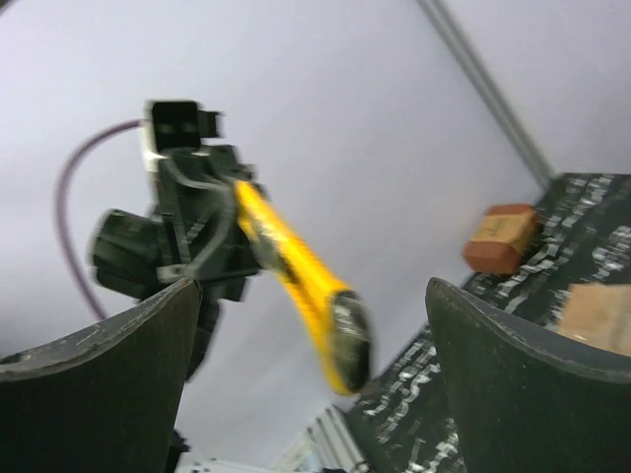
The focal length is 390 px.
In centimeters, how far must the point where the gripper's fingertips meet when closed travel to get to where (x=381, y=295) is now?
72.5

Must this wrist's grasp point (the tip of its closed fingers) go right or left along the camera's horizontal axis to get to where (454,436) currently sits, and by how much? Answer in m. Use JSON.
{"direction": "right", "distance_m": 0.218}

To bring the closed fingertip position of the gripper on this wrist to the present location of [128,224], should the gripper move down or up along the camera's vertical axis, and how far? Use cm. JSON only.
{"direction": "up", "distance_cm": 3.3}

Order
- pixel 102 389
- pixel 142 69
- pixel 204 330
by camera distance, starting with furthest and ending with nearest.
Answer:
pixel 142 69, pixel 204 330, pixel 102 389

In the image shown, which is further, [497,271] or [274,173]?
[497,271]

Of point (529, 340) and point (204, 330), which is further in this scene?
point (204, 330)

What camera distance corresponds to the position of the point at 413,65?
0.772 meters

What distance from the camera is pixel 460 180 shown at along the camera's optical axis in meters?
0.855

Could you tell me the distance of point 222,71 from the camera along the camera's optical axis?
2.218 feet

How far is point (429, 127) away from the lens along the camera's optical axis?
808mm

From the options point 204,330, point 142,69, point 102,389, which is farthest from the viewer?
point 142,69

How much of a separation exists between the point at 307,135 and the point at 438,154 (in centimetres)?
29.2

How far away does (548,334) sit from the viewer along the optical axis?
0.090m

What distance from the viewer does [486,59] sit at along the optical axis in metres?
0.776

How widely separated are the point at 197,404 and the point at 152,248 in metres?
0.575

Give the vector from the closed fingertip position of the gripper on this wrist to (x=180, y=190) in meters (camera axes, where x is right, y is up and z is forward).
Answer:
(-0.092, 0.053, 0.112)

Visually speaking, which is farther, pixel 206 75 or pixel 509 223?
pixel 509 223

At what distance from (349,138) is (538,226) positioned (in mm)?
432

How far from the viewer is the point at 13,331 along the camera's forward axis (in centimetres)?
66.1

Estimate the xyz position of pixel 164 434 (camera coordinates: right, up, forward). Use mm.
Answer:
(-46, -57, 113)

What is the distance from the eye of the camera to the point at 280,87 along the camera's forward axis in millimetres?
709

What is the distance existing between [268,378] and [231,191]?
0.700m

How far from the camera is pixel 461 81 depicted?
2.652 feet

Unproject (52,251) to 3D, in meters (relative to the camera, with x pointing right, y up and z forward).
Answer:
(-0.457, -0.019, 0.655)

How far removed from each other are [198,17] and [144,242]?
0.506 metres

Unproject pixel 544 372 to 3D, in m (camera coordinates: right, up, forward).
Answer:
(0.043, -0.025, 0.072)

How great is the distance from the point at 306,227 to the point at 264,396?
0.375 m
